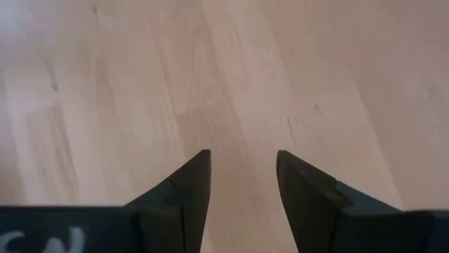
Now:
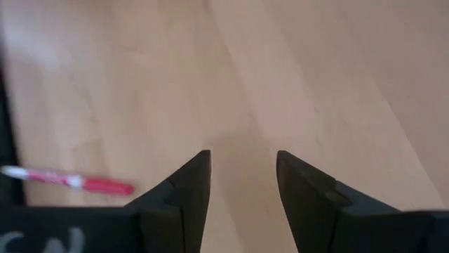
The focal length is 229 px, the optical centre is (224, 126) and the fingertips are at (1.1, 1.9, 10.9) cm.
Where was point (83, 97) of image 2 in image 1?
[43, 62]
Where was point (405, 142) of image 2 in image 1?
[372, 139]
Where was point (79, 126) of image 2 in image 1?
[37, 93]
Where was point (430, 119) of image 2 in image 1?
[397, 119]
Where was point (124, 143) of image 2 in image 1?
[87, 115]
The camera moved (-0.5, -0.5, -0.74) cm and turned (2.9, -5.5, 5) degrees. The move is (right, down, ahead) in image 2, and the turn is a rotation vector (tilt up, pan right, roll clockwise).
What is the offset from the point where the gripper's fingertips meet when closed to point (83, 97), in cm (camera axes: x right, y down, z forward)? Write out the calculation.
Match in image 1: (43, 62)
Lens distortion: small
With the camera's turn undone = (43, 62) rotated by (-2.9, 5.5, -5) degrees = (74, 92)
Parallax in x = 74 - 83 = -9 px, too small to triangulate
Depth ~ 22.9 cm
Right of the camera = (x - centre x) * depth / focal length = (83 - 224) * 22.9 / 229 = -14.1 cm
Down from the camera = (y - centre y) * depth / focal length = (97 - 126) * 22.9 / 229 = -2.9 cm
Offset = (right, down, depth) - fingertips = (-14.1, -2.9, 22.9) - (1.1, 1.9, 10.9) = (-15.2, -4.8, 12.0) cm
Is that point where the fingertips would close? no
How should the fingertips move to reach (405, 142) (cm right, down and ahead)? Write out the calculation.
Match in image 1: (372, 139)
Lens distortion: small
With the camera's turn undone = (372, 139) rotated by (-2.9, 5.5, -5) degrees = (407, 137)
Parallax in y = 137 - 142 = -5 px, too small to triangulate
Depth ~ 16.6 cm
Right of the camera ~ 13.3 cm
Down from the camera ~ 1.2 cm
Offset = (right, down, depth) - fingertips = (13.3, 1.2, 16.6) - (1.1, 1.9, 10.9) = (12.2, -0.7, 5.7) cm
Is that point where the fingertips would close? no
